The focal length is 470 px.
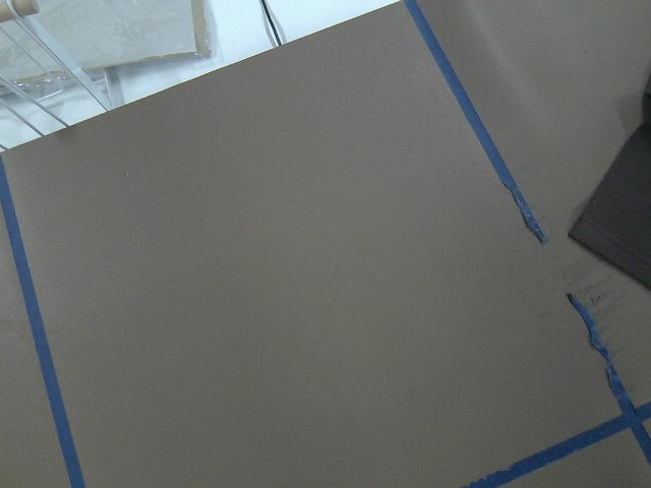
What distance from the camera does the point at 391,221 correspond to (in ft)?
1.295

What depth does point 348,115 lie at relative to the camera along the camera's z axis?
1.371ft

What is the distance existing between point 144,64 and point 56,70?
0.310 feet

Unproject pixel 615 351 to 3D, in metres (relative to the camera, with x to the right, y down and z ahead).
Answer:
(0.223, 0.081, 0.363)

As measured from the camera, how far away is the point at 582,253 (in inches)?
15.03

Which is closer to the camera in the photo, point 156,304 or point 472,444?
point 472,444

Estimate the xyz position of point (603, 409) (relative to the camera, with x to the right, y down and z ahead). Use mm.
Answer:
(209, 122, 354)

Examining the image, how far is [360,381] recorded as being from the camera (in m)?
0.366

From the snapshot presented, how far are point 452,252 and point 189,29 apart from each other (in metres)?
0.400

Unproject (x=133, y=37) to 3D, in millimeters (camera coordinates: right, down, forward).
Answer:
(-223, -243, 548)

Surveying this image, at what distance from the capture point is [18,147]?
1.391 ft

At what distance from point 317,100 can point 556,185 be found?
0.713 feet

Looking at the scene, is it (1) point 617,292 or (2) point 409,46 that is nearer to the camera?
(1) point 617,292

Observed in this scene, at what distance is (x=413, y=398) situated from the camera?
1.186 feet

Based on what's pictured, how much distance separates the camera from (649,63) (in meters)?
0.418

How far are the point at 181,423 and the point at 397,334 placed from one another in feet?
0.592

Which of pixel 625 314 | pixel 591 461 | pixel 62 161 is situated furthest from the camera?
pixel 62 161

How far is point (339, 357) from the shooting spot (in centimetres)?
37.1

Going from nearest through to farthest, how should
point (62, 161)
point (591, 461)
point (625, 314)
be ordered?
point (591, 461) → point (625, 314) → point (62, 161)

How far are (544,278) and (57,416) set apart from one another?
40.0 cm

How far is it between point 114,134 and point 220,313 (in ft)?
0.624

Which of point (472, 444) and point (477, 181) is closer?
point (472, 444)

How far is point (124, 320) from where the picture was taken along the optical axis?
38.4cm
